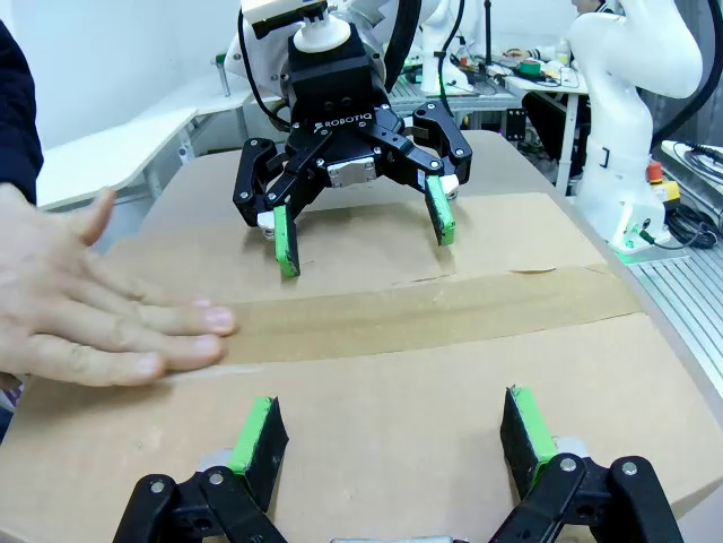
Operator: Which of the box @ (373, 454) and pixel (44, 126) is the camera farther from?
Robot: Pixel (44, 126)
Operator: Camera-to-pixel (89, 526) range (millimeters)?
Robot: About 112 millimeters
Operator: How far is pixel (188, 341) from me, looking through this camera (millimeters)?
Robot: About 194 millimeters
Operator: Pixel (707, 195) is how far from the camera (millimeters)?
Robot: About 689 millimeters
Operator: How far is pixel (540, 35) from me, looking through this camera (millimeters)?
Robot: About 2573 millimeters
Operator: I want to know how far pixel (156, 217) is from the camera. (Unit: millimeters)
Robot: About 546 millimeters
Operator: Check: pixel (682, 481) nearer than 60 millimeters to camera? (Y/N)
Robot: N
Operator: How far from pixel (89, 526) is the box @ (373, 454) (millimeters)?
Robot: About 117 millimeters
